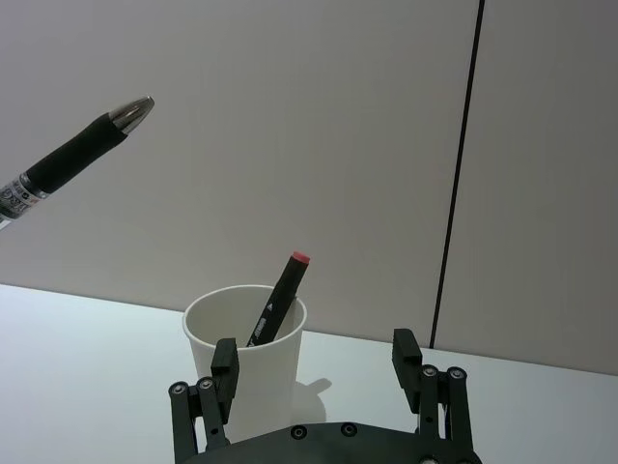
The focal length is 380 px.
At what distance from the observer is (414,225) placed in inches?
15.13

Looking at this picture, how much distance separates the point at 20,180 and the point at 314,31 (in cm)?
27.7

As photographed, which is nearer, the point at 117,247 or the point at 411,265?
the point at 411,265

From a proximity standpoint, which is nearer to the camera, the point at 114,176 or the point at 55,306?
the point at 114,176

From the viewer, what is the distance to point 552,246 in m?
0.359

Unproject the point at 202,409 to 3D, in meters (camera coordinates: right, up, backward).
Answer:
(-0.038, -0.065, -0.139)

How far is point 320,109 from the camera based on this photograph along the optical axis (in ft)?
1.187

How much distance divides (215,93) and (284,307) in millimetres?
225

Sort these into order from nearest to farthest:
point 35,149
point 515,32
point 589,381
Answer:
point 515,32, point 589,381, point 35,149

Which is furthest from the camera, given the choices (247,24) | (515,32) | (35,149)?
(35,149)

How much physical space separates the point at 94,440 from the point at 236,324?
0.507ft

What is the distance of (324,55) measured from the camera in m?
0.343

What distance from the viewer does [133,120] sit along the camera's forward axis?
0.143 m

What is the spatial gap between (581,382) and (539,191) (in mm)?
201

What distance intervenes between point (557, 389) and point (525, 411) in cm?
5.1

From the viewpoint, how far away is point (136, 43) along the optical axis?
1.233 feet

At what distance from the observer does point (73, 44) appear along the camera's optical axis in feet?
1.276

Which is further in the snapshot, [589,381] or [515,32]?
[589,381]

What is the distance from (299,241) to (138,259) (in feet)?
0.696

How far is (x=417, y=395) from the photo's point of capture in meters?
0.142

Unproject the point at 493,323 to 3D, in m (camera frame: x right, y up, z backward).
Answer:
(0.200, -0.097, -0.404)

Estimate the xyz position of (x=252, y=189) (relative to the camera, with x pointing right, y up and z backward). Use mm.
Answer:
(-58, 46, -408)

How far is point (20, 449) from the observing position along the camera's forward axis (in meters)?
0.309
